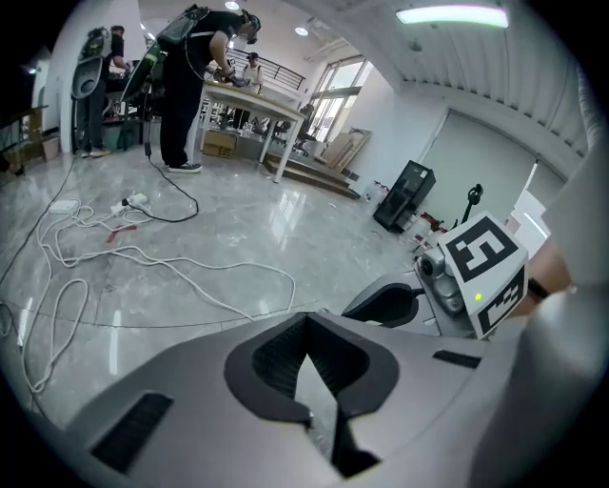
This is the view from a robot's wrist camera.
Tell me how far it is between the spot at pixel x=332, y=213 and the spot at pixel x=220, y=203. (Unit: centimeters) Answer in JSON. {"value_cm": 106.7}
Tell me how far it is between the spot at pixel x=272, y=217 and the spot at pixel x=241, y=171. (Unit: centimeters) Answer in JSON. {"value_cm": 92.4}
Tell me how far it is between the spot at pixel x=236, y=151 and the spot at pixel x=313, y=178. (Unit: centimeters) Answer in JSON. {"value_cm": 123.7}
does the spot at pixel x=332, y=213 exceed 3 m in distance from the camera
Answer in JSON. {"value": false}
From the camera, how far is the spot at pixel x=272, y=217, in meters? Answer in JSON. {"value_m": 0.909}
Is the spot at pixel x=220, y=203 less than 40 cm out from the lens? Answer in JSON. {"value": false}
